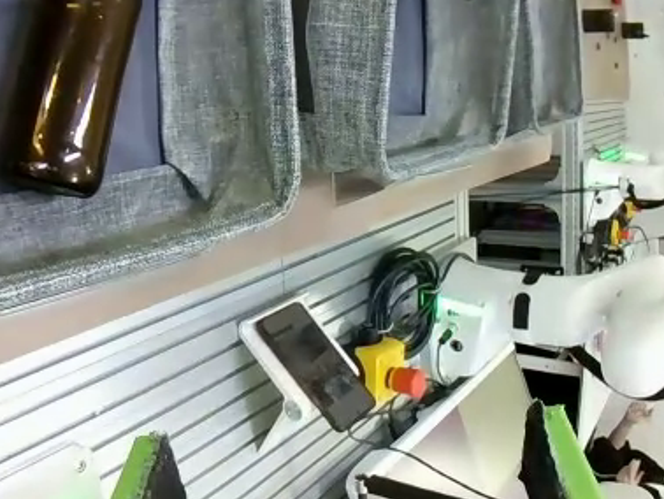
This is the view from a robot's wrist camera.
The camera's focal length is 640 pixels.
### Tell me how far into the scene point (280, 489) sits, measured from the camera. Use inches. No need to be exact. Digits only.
29

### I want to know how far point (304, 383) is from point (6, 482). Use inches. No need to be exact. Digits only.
13

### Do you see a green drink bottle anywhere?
no

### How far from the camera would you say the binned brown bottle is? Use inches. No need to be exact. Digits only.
11

